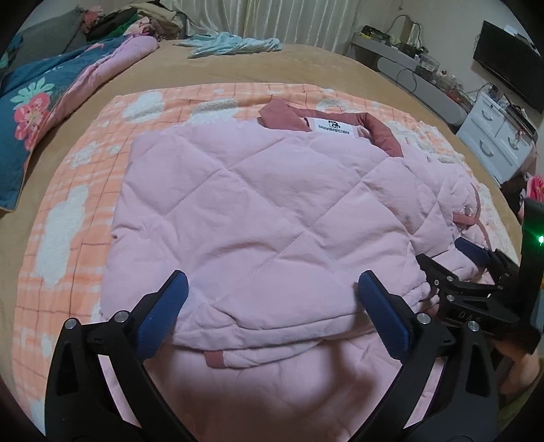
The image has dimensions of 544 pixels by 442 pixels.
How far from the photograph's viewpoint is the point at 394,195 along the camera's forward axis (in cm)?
15.2

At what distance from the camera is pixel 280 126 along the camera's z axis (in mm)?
251

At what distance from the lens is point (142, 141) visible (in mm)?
163

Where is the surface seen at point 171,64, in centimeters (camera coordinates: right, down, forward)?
(-35.2, -53.7, 53.0)

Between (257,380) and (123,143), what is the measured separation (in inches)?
13.52

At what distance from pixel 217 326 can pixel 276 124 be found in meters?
0.239

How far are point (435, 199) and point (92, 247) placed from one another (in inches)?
14.02

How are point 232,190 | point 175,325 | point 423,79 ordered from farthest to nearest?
point 423,79, point 232,190, point 175,325

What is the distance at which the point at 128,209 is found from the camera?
122mm

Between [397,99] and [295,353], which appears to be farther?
[397,99]

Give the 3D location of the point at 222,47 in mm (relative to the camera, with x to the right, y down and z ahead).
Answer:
(-196, -680, 620)

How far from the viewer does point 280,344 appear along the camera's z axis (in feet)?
0.338

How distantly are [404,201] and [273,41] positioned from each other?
1.083 m

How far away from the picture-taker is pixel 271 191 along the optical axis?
138 mm

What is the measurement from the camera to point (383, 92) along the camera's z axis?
0.619 metres

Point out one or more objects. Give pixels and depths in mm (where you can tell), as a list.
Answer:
- orange checked blanket (78, 190)
- light blue garment (235, 44): 643 mm
- tan bed (238, 68): 510 mm
- floral quilt (51, 92)
- pink quilted jacket (265, 218): 125 mm

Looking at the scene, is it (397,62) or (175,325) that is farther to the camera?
(397,62)

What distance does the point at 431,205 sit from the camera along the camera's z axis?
6.26 inches
